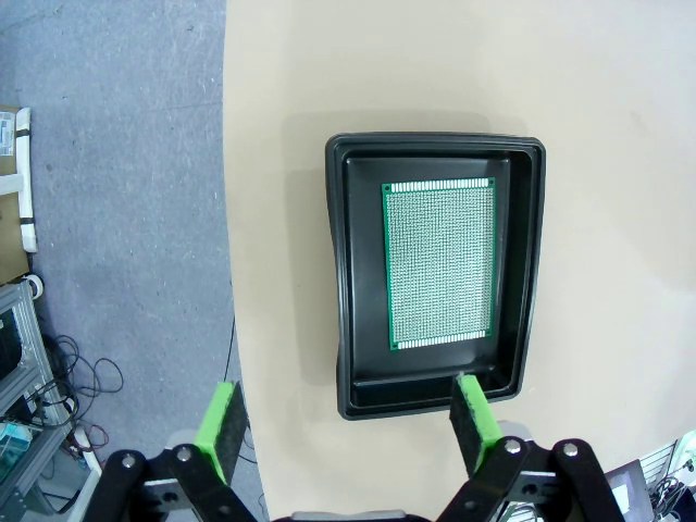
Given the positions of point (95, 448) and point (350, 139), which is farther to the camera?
point (95, 448)

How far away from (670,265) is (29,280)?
156.9cm

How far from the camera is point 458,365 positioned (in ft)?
0.96

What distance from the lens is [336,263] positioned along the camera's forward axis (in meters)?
0.23

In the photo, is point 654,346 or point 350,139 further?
point 654,346

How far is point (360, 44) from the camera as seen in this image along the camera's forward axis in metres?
0.22

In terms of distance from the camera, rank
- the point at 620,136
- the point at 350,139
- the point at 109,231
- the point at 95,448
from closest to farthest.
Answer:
the point at 350,139
the point at 620,136
the point at 109,231
the point at 95,448

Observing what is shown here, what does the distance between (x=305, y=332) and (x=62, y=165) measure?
3.890 ft

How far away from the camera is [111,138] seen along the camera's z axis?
38.71 inches

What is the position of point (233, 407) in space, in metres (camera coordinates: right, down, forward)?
(-0.039, 0.048, 0.125)

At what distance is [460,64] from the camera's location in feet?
0.77

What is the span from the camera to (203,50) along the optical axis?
94.5 centimetres

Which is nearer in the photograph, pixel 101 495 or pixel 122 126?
pixel 101 495

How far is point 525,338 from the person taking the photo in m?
0.26

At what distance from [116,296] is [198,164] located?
1.679ft

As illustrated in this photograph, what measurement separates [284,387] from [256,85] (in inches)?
8.42

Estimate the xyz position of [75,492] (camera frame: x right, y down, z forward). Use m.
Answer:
(-1.348, 1.114, 1.364)

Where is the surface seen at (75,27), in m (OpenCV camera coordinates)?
(-0.869, -0.761, 0.858)

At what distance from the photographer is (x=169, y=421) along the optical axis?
127.4 centimetres

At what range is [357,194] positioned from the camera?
249 millimetres

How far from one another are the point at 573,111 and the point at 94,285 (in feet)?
4.37

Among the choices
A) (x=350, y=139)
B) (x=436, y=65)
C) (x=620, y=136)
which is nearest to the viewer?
(x=350, y=139)

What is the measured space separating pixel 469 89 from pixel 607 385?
316 millimetres
